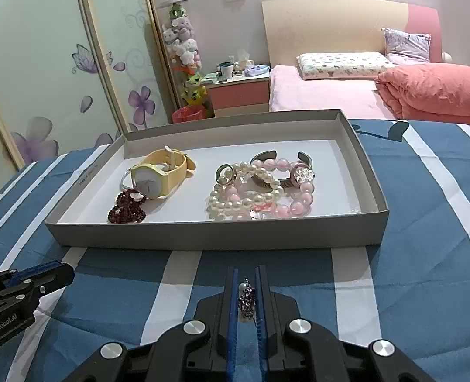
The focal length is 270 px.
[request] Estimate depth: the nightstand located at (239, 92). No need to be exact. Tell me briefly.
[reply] Its depth is about 71 in.
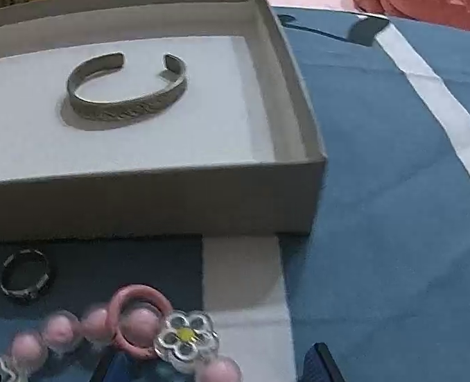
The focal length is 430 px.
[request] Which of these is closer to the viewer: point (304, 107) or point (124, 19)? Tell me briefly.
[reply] point (304, 107)
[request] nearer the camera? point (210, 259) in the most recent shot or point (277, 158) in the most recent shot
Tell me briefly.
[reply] That would be point (210, 259) in the most recent shot.
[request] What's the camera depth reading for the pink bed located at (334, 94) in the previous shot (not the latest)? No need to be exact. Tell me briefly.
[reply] It's about 51 in away.
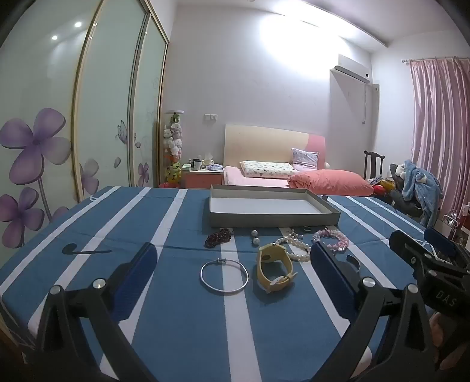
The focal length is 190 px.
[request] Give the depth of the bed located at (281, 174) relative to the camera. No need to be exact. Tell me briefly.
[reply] Looks like 78 in.
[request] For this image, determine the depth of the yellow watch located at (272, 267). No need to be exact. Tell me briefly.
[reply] It's 11 in away.
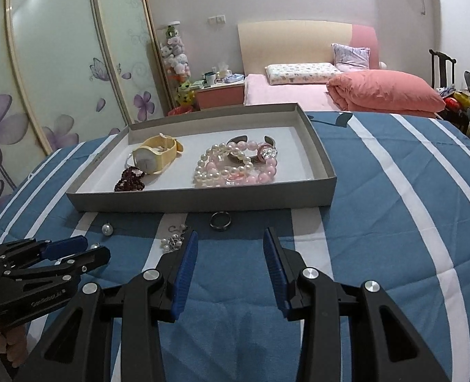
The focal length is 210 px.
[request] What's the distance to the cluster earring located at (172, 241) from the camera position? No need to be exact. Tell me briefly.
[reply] Looks like 7 in.
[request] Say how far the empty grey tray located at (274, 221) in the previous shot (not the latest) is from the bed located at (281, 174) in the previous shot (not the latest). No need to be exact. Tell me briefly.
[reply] Around 66 in, point to point.
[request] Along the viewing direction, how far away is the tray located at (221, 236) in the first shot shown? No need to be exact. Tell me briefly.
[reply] About 8 in.
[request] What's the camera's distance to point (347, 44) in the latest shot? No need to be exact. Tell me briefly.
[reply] I'd say 58 in.
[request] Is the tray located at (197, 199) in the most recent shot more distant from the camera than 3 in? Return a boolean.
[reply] True
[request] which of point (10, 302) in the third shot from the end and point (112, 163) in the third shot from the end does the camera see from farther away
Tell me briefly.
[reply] Looks like point (112, 163) in the third shot from the end.
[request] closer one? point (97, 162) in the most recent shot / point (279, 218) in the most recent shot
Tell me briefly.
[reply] Point (279, 218) in the most recent shot, it seems.
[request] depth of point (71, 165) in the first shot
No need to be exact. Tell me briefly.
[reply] Somewhere near 17 in.
